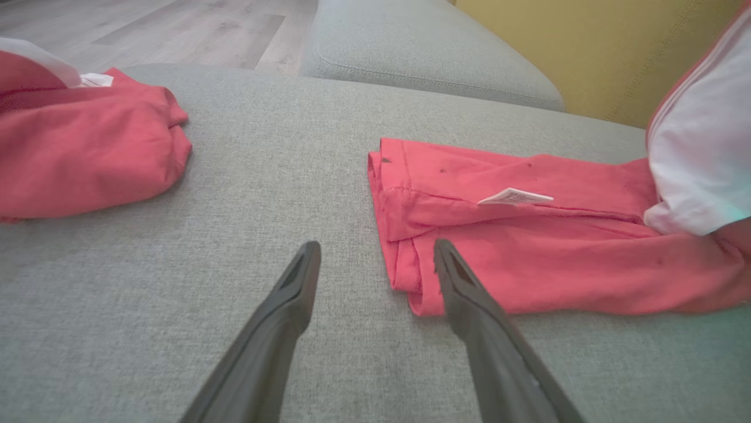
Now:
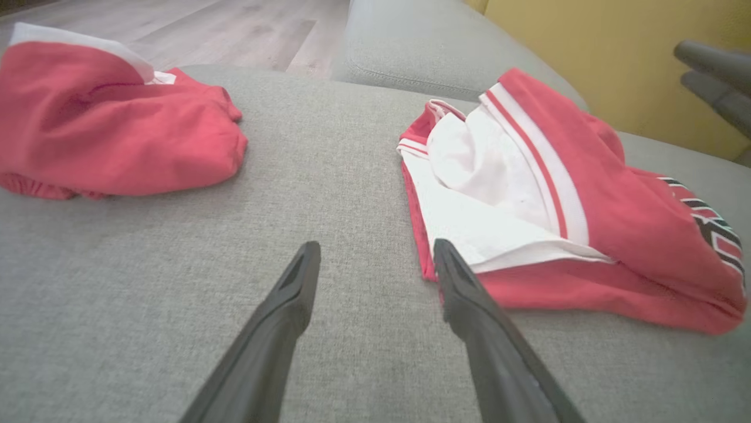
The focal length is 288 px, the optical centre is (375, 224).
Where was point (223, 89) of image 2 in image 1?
[165, 89]
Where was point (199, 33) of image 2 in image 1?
[162, 31]
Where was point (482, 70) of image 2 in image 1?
[454, 61]
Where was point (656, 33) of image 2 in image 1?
[625, 17]
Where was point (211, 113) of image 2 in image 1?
[140, 117]
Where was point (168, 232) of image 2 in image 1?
[94, 258]
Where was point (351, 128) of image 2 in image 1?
[311, 126]
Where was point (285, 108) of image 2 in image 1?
[238, 107]
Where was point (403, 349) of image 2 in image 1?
[367, 378]
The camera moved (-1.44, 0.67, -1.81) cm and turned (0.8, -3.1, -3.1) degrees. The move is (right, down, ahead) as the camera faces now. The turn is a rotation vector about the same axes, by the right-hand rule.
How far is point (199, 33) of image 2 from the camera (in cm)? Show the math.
In image 1: (162, 31)
Lens distortion: too large to triangulate
Depth by eye ≈ 146.4 cm
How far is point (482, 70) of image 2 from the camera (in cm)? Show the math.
In image 1: (454, 61)
Lens distortion: small
Corrected for the turn = (454, 61) rotated by (-0.8, 3.1, 3.1) degrees = (479, 68)
Parallax in x = 479 - 482 = -3 px, too small to triangulate
Depth by eye ≈ 56.6 cm
